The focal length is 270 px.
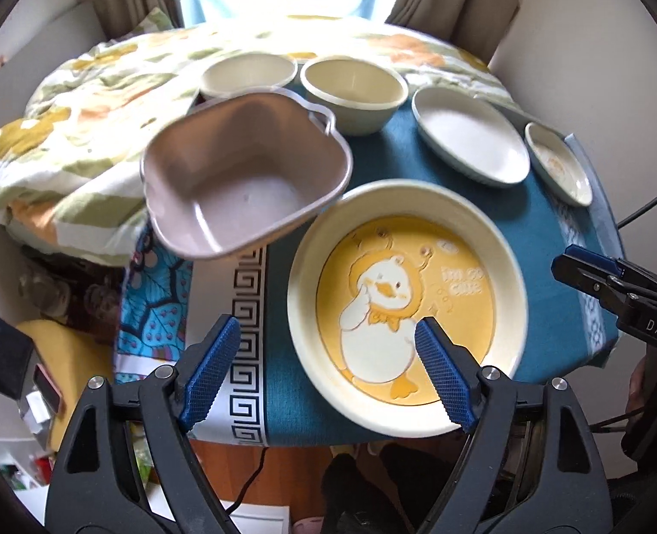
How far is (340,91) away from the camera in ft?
0.877

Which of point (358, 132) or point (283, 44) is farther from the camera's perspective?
point (283, 44)

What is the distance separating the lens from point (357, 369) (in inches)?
7.13

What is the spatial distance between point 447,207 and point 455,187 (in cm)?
6.5

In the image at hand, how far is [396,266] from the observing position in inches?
8.43

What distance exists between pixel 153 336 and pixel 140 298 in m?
0.033

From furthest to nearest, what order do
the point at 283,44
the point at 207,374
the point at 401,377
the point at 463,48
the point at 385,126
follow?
1. the point at 463,48
2. the point at 283,44
3. the point at 385,126
4. the point at 401,377
5. the point at 207,374

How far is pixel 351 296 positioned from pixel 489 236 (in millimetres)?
137

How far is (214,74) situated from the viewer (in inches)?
8.92

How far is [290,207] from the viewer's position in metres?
0.225

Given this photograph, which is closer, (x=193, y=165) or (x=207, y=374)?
(x=207, y=374)

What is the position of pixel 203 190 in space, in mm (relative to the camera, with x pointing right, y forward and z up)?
(-117, 221, 70)

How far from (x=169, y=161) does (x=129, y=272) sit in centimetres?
10.2

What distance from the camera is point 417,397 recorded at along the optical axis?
175mm

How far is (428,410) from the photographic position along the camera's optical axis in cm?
16.5

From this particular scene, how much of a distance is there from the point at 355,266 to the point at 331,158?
0.284 ft

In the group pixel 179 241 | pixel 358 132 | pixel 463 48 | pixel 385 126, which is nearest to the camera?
pixel 179 241

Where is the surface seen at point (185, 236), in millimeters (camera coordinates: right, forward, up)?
(-105, 173, 21)

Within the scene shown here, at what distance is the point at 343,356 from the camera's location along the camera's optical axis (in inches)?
7.22

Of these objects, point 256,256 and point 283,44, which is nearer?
point 256,256

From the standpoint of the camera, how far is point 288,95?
199 mm

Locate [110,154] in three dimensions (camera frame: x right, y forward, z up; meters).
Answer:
(-0.504, 0.413, 0.246)

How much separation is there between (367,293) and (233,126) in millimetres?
191
